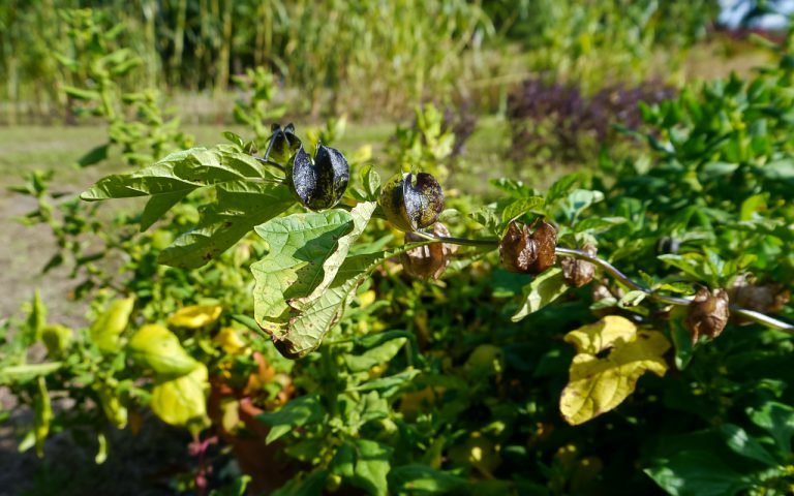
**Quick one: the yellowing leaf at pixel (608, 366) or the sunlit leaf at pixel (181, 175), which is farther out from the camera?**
yellowing leaf

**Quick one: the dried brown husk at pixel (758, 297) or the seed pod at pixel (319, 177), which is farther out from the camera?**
dried brown husk

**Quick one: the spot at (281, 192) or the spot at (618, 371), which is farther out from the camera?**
spot at (618, 371)

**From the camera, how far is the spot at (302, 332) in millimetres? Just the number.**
390

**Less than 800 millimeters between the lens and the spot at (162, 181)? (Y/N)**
Y

